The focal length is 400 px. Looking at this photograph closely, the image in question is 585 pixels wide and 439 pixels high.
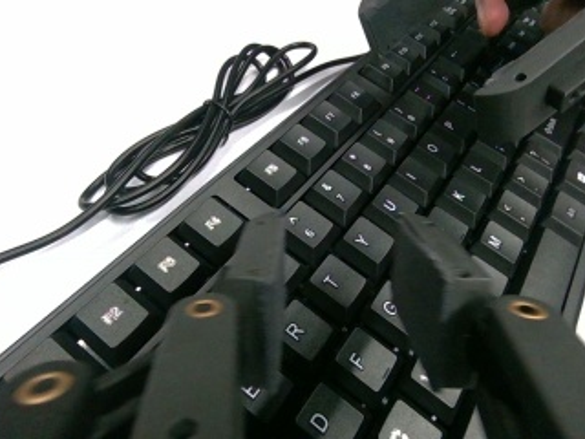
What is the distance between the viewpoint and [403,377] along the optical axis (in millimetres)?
112

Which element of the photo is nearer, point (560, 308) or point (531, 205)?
point (560, 308)

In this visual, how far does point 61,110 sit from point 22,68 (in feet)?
0.109

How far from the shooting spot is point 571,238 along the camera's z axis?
14.8cm

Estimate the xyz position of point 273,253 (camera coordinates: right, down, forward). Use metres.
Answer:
(-0.004, 0.007, 0.078)

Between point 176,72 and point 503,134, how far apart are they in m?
0.149

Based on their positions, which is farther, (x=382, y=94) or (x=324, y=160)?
(x=382, y=94)

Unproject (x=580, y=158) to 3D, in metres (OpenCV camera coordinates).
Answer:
(0.130, -0.028, 0.173)

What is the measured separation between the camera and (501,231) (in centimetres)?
14.2

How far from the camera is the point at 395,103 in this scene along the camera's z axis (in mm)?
171

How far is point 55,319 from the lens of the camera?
0.104 metres

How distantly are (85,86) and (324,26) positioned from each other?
134 mm

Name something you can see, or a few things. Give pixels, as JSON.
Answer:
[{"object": "glossy rubbery cable", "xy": [192, 138]}]

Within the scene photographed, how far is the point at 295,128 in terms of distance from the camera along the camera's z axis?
0.152m

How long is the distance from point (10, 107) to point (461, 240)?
0.186 metres

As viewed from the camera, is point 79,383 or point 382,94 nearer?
point 79,383

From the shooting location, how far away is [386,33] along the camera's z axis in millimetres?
157

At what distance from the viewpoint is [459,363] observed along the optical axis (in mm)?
70
